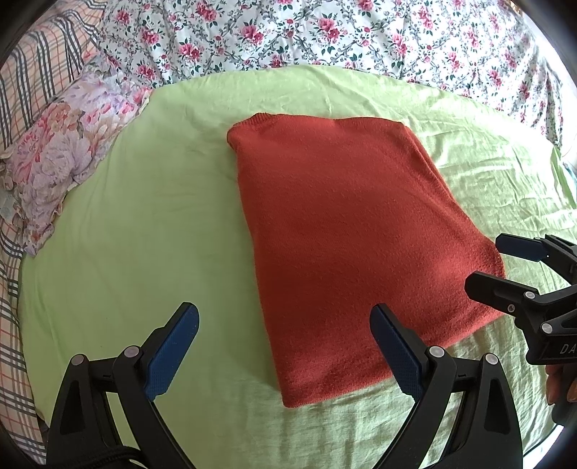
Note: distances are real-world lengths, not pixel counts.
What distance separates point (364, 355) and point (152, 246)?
243 millimetres

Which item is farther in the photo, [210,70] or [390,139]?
[210,70]

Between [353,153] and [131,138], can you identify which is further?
[131,138]

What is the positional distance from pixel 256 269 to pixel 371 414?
0.524 ft

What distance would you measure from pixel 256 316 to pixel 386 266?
11.6cm

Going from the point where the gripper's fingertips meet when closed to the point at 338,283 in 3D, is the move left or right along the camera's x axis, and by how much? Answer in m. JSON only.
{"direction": "right", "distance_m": 0.040}

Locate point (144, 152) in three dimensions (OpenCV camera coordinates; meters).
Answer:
(-0.243, -0.156, 0.308)

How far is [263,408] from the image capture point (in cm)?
14.3

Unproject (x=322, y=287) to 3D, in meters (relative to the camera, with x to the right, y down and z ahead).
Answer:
(0.028, 0.033, 0.157)

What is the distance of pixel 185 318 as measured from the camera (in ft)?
0.299

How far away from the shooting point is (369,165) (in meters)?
0.219

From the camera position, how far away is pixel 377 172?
21.3 centimetres

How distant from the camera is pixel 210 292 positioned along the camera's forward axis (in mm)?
198

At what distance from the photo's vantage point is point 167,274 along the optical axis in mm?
209

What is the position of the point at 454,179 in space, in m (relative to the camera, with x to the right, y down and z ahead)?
(0.260, -0.095, 0.255)

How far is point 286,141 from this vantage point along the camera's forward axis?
244mm

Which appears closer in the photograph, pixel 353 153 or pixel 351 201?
pixel 351 201

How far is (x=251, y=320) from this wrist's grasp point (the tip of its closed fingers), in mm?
68

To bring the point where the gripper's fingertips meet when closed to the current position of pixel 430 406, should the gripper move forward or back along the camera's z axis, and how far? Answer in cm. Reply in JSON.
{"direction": "back", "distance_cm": 9.2}

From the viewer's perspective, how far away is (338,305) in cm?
15.1

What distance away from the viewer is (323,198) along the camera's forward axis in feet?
0.625

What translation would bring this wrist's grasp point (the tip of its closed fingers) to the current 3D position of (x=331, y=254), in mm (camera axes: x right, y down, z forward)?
(36, -25, 36)

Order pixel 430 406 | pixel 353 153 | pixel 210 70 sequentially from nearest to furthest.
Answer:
pixel 430 406 → pixel 353 153 → pixel 210 70

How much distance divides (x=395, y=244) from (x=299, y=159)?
5.08 inches

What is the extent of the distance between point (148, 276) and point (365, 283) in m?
0.216

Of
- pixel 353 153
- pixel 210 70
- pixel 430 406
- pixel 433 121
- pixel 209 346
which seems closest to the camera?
pixel 430 406

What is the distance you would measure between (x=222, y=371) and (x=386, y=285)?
0.495 feet
